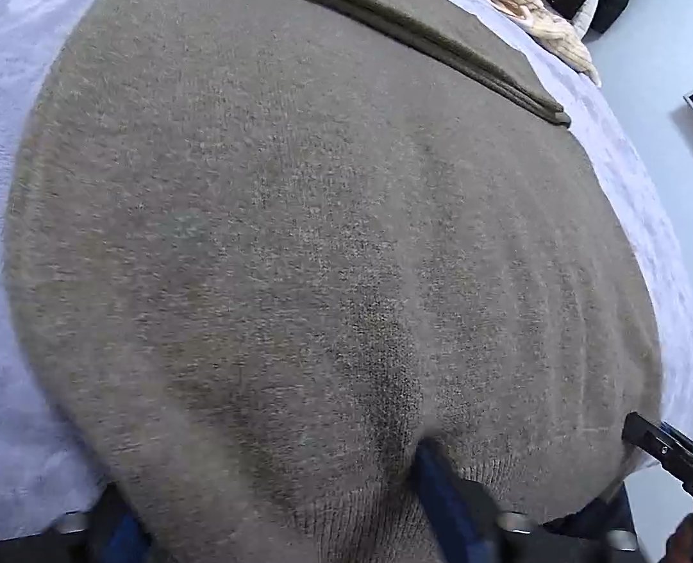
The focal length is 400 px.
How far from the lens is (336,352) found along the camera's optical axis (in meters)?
0.11

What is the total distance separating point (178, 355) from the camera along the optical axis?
0.09 m

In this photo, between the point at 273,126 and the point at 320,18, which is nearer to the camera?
the point at 273,126

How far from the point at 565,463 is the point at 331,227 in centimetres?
15.1

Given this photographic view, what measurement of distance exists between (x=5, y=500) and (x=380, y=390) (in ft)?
0.34

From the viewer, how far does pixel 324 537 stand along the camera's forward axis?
0.09m

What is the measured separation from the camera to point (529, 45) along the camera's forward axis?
1.774ft

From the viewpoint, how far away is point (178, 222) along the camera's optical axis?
9.6cm

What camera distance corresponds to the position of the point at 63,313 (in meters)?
0.07

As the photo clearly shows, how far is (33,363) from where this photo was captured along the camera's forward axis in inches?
2.61

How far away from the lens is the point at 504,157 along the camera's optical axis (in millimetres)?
219

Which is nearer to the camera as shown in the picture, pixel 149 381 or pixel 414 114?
pixel 149 381

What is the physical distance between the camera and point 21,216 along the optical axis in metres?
0.07

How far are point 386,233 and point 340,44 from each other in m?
0.13

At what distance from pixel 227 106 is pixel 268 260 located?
0.193ft

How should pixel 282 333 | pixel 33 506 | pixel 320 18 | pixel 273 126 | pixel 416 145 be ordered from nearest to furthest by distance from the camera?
1. pixel 33 506
2. pixel 282 333
3. pixel 273 126
4. pixel 416 145
5. pixel 320 18

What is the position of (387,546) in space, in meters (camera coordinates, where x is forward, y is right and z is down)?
(0.103, 0.015, 0.081)

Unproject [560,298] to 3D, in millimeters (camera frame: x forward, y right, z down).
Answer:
(183, 111, 5)

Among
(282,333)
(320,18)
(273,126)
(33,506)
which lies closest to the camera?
(33,506)

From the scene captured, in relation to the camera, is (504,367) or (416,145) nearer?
(504,367)

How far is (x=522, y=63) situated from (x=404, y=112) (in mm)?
371

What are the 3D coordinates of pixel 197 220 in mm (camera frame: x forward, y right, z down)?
(99, -39, -17)

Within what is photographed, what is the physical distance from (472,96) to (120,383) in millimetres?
275
